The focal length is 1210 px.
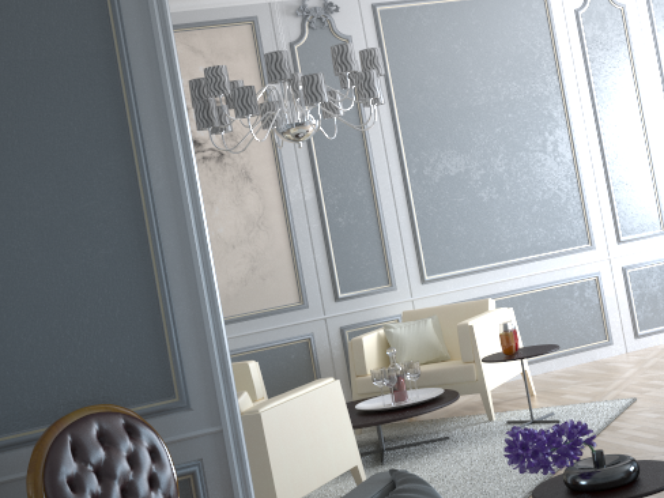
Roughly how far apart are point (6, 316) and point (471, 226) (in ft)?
15.5

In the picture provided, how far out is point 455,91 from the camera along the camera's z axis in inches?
311

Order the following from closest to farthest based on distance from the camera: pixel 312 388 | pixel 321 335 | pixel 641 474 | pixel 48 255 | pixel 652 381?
pixel 641 474, pixel 48 255, pixel 312 388, pixel 652 381, pixel 321 335

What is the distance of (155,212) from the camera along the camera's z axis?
144 inches

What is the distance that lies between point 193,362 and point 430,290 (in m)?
4.24

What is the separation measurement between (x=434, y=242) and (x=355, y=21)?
4.98 feet

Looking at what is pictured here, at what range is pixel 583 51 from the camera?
26.8 ft

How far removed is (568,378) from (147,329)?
175 inches

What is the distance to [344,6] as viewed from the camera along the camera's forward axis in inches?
303

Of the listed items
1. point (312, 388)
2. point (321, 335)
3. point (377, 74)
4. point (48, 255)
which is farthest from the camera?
point (321, 335)

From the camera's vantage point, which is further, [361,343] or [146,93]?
[361,343]

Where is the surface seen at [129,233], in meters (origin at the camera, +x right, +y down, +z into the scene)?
(-0.59, -0.05, 3.64)

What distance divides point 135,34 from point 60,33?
0.22 m

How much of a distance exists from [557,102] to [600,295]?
4.44ft

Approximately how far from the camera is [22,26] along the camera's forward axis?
357 cm

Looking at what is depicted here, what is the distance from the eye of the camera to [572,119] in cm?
812

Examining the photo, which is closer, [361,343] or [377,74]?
[377,74]

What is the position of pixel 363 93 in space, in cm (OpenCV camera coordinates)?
(16, -76, 590)

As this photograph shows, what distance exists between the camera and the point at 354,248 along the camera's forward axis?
25.1 ft

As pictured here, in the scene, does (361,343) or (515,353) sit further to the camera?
(361,343)

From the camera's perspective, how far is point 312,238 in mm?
7577

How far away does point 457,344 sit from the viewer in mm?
7177

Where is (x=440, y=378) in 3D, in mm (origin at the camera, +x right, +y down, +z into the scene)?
(600, 716, 6689)
